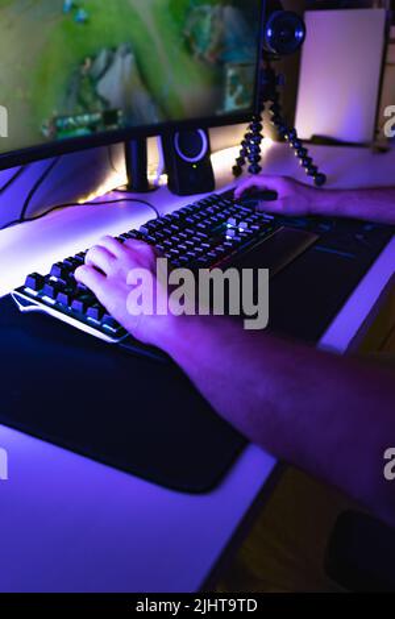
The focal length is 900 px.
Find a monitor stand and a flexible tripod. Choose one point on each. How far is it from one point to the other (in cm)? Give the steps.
Monitor stand: at (137, 167), depth ~ 147.3 cm
Flexible tripod: at (279, 124), depth ~ 159.8 cm
Difference across the image ~ 26.2 cm
Depth difference = 159.8 - 147.3 = 12.5 cm
Straight-line distance = sqrt(difference across the image**2 + depth difference**2) = sqrt(26.2**2 + 12.5**2) = 29.0 cm
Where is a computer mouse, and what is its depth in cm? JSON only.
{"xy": [258, 196], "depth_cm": 141.1}
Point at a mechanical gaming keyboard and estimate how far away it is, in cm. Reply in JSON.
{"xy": [173, 242], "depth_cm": 115.3}
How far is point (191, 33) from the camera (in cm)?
138.2
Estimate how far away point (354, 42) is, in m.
1.923
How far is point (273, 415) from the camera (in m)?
0.891
